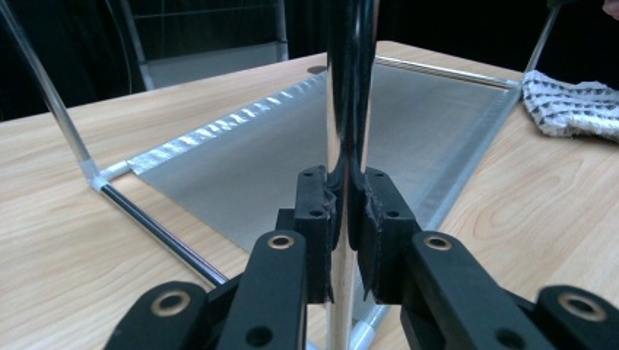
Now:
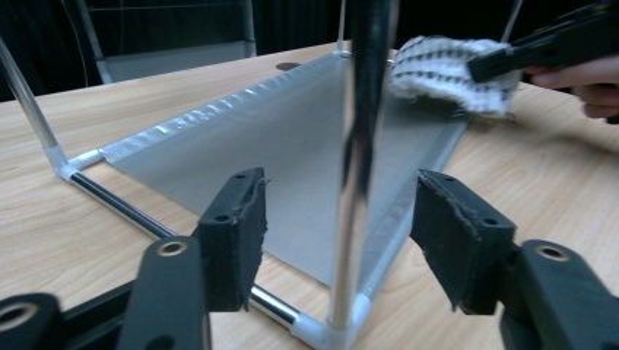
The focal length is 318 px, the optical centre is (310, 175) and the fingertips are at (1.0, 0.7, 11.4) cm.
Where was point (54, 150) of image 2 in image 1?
[87, 163]
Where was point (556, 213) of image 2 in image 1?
[591, 222]
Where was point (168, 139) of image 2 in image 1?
[191, 150]
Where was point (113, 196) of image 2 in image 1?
[135, 207]
